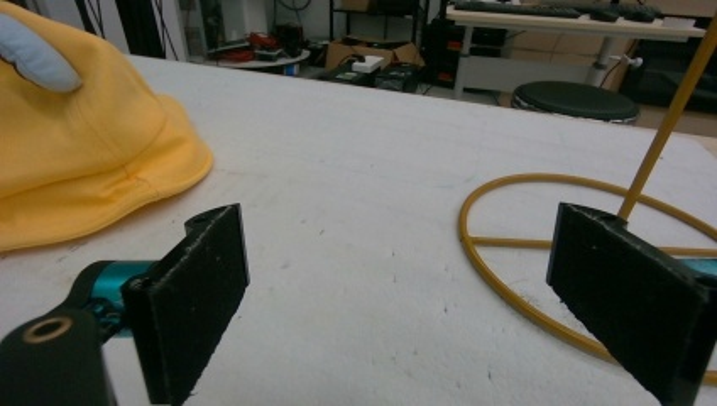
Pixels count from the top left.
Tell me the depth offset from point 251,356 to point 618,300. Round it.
-7 centimetres
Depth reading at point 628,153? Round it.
31 centimetres
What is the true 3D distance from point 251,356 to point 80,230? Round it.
12 centimetres
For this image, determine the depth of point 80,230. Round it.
19 centimetres
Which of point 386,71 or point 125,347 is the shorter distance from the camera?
Point 125,347
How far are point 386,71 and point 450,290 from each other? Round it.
170 centimetres
